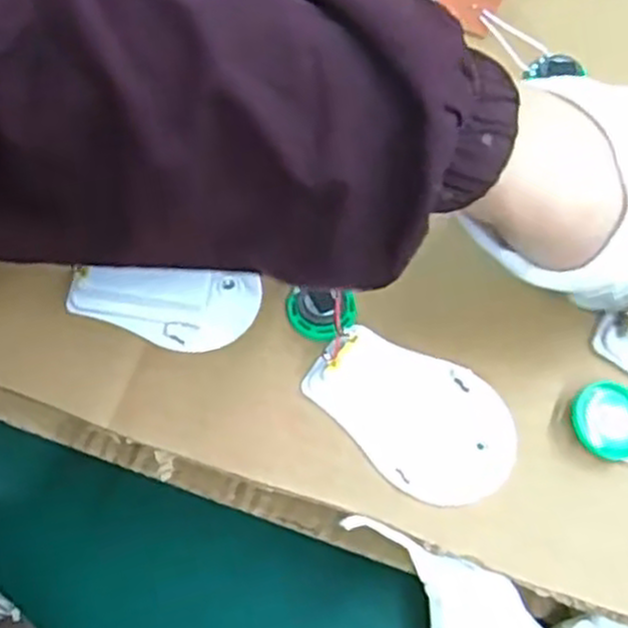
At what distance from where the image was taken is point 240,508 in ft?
1.213

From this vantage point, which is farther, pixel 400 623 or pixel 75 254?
pixel 400 623

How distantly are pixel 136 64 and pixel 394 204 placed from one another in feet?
0.256

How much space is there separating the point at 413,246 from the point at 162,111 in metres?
0.079

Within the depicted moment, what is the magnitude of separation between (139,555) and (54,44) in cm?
24.5

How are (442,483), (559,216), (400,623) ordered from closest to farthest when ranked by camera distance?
(559,216), (442,483), (400,623)

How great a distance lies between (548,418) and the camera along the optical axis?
319 millimetres

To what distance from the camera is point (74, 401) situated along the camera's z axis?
319mm

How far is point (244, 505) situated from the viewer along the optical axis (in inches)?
14.54

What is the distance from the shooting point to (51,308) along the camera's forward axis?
0.332 meters

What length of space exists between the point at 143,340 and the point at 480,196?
0.162 meters

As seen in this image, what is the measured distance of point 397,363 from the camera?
313 mm

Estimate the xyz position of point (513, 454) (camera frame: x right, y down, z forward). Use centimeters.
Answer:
(7.3, 5.1, 30.4)

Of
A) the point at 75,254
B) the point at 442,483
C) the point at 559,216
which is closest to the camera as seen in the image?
the point at 559,216

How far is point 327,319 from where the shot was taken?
12.84 inches

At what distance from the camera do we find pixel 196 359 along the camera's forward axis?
326mm

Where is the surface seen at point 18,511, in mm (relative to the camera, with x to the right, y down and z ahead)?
(-137, 91, 365)

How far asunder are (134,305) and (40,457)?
0.349 ft

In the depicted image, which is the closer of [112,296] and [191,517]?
[112,296]

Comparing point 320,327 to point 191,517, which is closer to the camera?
point 320,327

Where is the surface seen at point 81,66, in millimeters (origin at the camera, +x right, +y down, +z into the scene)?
(-60, -64, 195)

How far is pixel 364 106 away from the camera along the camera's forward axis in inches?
8.26
